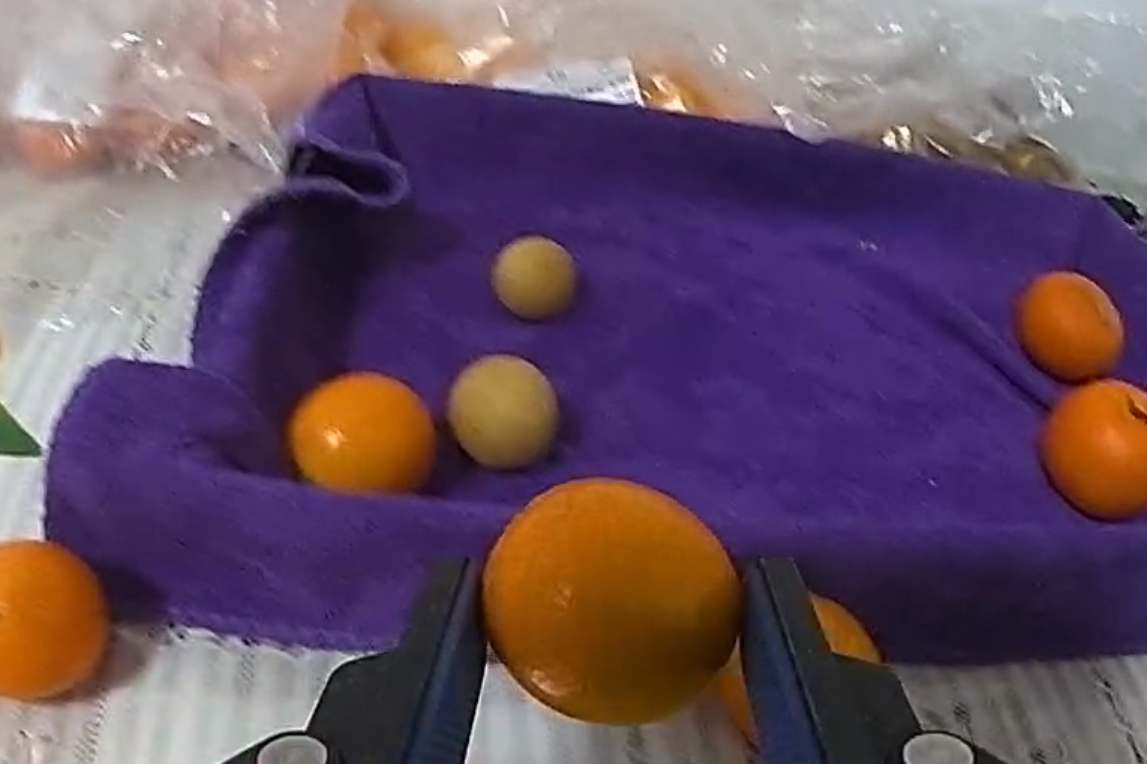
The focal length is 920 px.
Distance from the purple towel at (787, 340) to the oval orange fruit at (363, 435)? around 150 mm
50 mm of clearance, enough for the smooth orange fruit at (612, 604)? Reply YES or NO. YES
